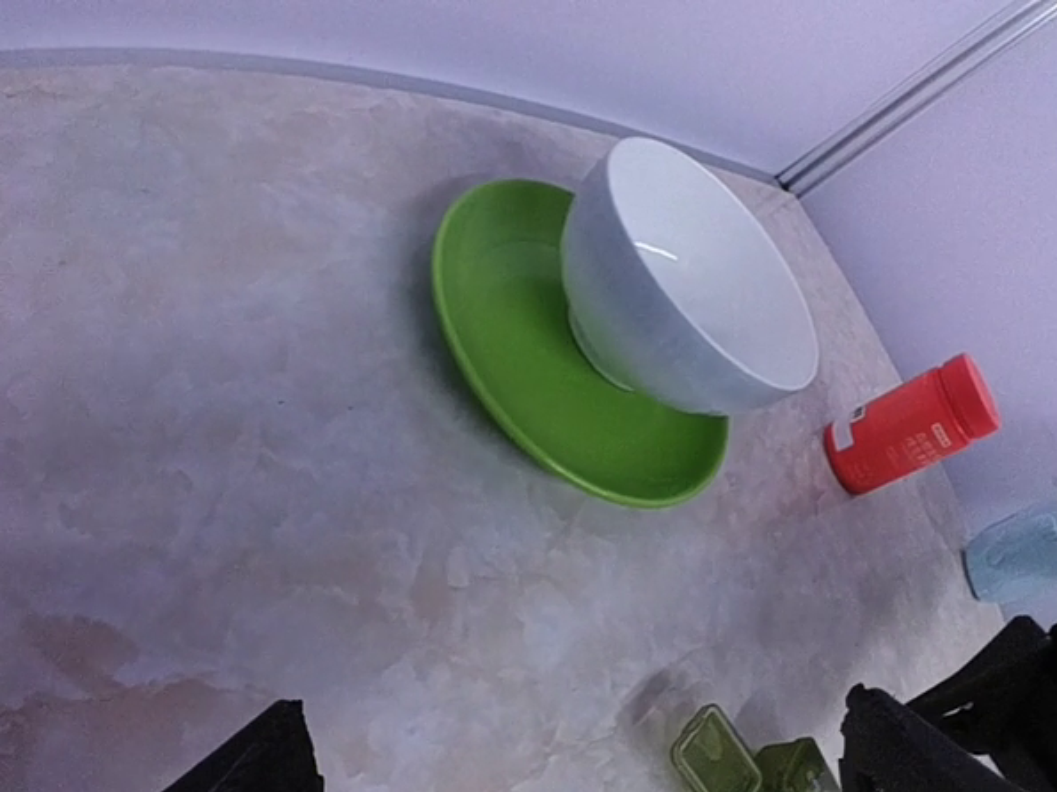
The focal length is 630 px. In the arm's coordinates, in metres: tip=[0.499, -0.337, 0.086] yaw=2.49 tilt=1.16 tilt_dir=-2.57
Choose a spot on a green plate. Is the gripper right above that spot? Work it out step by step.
Green plate: pixel (516, 357)
Spot straight below the gripper: (399, 753)
Gap right in the picture ≈ 0.025 m
Gap up in the picture ≈ 0.135 m
Picture right, in the arm's axes = (cos(yaw), sin(yaw)) = (cos(2.49), sin(2.49)) = (-0.795, 0.606)
Picture up, in the arm's axes = (-sin(yaw), cos(yaw)) = (-0.606, -0.795)
Move = gap right * picture right + gap up * picture up = 0.025 * (-0.795, 0.606) + 0.135 * (-0.606, -0.795) = (-0.102, -0.092) m
Target = tip + move = (0.499, -0.337) + (-0.102, -0.092) = (0.397, -0.429) m
Distance to move = sqrt((-0.102)^2 + (-0.092)^2) = 0.137 m
Lined up (within 0.02 m)? 0.137 >= 0.02, so no
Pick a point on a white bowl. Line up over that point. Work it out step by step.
White bowl: pixel (693, 285)
Spot straight below the gripper: (399, 753)
Gap right in the picture ≈ 0.097 m
Gap up in the picture ≈ 0.193 m
Picture right, in the arm's axes = (cos(yaw), sin(yaw)) = (cos(2.49), sin(2.49)) = (-0.795, 0.606)
Picture up, in the arm's axes = (-sin(yaw), cos(yaw)) = (-0.606, -0.795)
Move = gap right * picture right + gap up * picture up = 0.097 * (-0.795, 0.606) + 0.193 * (-0.606, -0.795) = (-0.194, -0.095) m
Target = tip + move = (0.499, -0.337) + (-0.194, -0.095) = (0.305, -0.432) m
Distance to move = sqrt((-0.194)^2 + (-0.095)^2) = 0.216 m
Lined up to begin with (within 0.02 m)? 0.216 >= 0.02, so no
